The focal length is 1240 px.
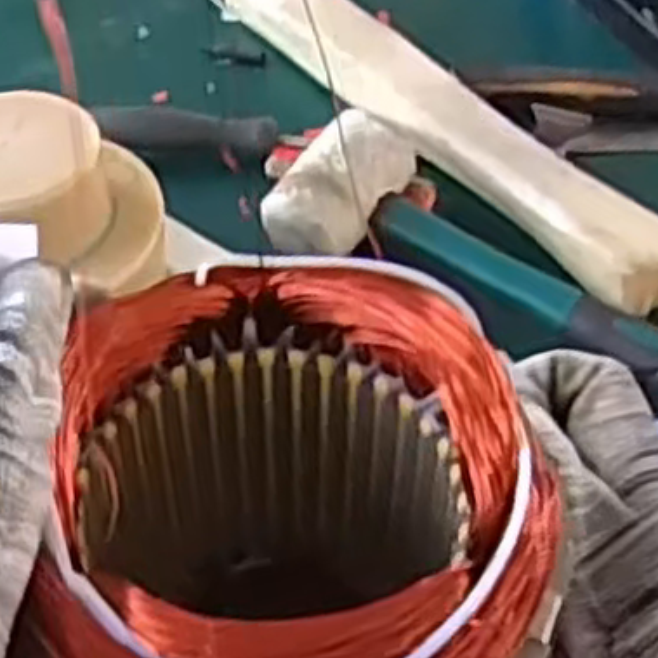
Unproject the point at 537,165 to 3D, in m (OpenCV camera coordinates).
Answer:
(0.097, -0.076, 0.586)

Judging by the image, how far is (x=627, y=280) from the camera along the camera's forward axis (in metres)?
0.543

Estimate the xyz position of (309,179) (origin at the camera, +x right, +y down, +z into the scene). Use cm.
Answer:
(-0.9, -6.9, 57.1)

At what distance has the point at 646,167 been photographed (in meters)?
0.642

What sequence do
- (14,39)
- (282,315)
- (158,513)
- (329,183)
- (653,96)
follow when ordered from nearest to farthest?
(282,315) < (158,513) < (329,183) < (653,96) < (14,39)

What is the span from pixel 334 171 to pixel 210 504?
20.9 cm

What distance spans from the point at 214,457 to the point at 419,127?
272 mm

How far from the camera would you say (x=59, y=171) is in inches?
18.55

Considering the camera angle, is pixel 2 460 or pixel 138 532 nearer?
pixel 2 460

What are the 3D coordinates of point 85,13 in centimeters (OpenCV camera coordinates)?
(-15.0, -19.5, 74.5)

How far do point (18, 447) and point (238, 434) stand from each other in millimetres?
122

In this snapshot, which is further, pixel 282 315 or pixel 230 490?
pixel 230 490

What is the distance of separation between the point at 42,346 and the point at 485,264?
0.959 feet

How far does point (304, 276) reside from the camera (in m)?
0.353

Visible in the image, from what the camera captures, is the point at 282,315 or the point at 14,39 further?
the point at 14,39

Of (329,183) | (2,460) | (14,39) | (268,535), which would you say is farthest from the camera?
(14,39)

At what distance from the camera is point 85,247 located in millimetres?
484

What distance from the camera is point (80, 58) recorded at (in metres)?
0.721

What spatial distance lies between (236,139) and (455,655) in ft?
1.259

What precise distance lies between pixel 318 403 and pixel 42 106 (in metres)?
0.181

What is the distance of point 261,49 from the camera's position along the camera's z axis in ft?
2.331

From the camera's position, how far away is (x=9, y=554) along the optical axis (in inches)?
10.84

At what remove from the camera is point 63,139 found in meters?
0.474
